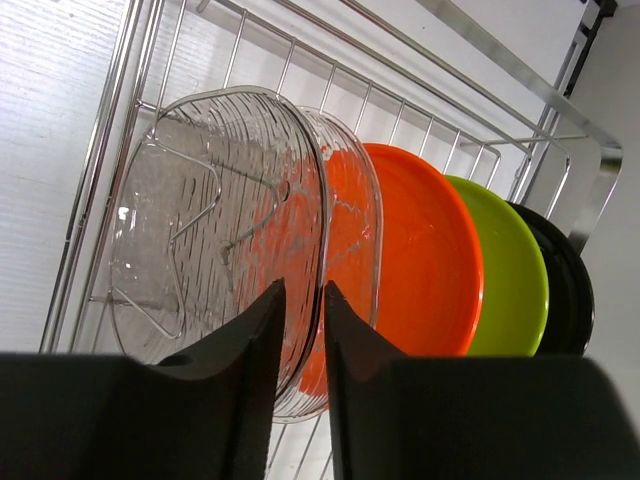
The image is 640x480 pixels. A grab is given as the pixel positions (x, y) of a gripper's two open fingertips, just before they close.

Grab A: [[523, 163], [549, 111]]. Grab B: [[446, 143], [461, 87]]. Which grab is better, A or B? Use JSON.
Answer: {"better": "A", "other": "misses"}

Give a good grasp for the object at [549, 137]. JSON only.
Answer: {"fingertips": [[505, 161], [521, 113]]}

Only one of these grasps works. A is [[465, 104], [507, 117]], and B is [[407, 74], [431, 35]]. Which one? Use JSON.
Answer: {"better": "B", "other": "blocked"}

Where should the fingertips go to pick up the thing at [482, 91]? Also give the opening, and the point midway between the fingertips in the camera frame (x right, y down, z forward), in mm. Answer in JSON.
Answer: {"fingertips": [[422, 83], [442, 50]], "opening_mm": 28, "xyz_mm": [83, -132, 288]}

